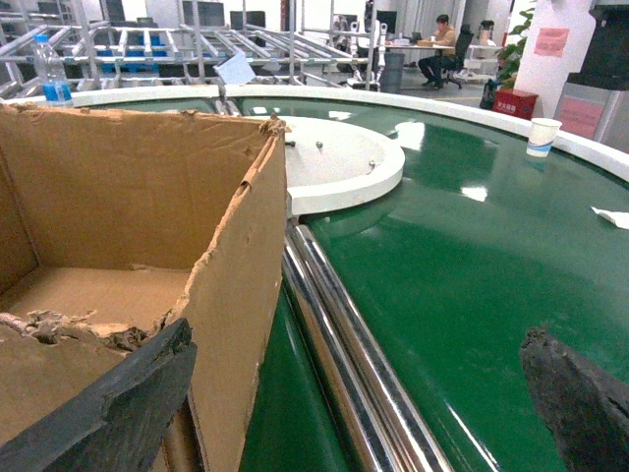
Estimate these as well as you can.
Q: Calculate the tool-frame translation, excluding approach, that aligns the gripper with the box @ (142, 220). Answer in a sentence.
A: You'd move 22.1 cm to the left and 13.6 cm down.
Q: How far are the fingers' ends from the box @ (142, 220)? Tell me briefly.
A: Approximately 42.0 cm.
